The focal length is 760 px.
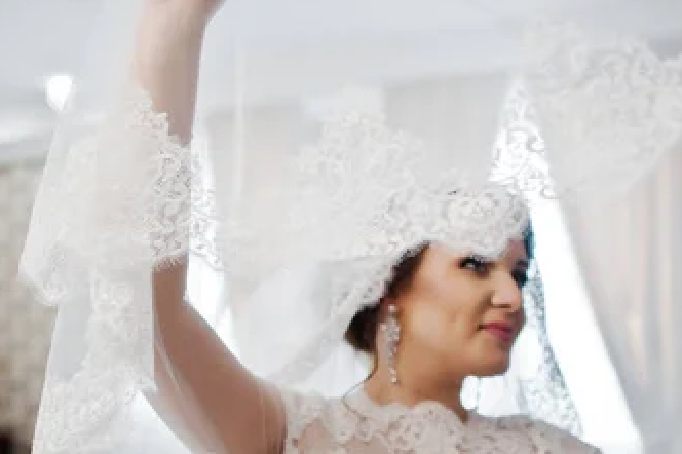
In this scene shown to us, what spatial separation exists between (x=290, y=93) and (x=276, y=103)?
0.07 feet

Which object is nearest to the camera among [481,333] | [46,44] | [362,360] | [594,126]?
[594,126]

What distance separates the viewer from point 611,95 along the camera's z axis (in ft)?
2.48

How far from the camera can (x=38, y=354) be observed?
4049 millimetres

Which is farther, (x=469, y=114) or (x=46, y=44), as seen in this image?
(x=46, y=44)

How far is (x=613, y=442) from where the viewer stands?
1021 millimetres

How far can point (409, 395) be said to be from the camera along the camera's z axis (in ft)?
3.27

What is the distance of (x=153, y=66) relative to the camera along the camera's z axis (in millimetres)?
746

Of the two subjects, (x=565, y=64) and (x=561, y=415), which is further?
(x=561, y=415)

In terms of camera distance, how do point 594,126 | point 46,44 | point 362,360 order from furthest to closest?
point 46,44
point 362,360
point 594,126

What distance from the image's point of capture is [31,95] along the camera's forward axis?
202 cm

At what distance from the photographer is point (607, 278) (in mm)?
926

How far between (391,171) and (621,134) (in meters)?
0.23

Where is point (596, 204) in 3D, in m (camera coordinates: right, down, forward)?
(0.29, -0.02, 0.86)

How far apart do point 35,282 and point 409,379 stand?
1.61ft

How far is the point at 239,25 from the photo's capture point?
0.95m

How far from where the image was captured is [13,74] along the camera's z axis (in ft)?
6.70

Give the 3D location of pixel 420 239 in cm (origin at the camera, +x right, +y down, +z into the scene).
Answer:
(8, 1, 81)

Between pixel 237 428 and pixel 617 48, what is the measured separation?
0.58m

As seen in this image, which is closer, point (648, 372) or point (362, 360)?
point (648, 372)

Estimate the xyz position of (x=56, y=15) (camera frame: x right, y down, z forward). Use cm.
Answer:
(-60, -44, 164)

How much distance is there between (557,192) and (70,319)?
51cm

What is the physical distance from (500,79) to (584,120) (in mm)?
113
